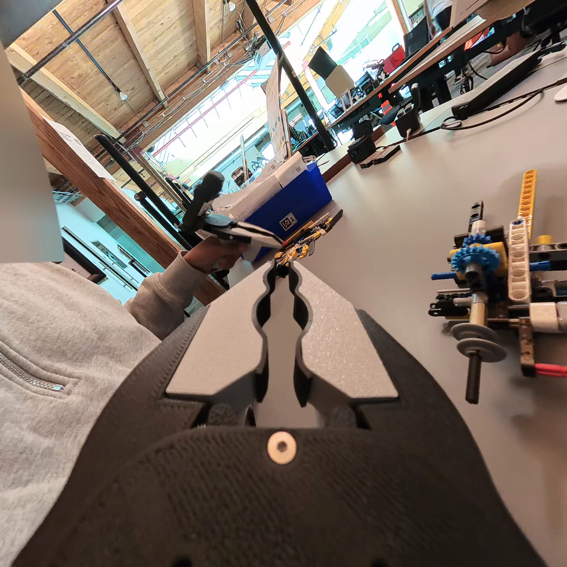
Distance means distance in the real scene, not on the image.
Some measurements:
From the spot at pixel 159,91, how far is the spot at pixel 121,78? It's about 69.9 centimetres.
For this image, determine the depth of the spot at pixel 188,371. I'd estimate 7.0 centimetres.
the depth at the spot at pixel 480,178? 28.6 centimetres or so.
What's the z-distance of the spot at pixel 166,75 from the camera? About 464.1 centimetres from the camera.
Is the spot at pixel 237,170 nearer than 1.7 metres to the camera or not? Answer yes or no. no
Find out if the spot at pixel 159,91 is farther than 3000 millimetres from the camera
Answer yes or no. yes
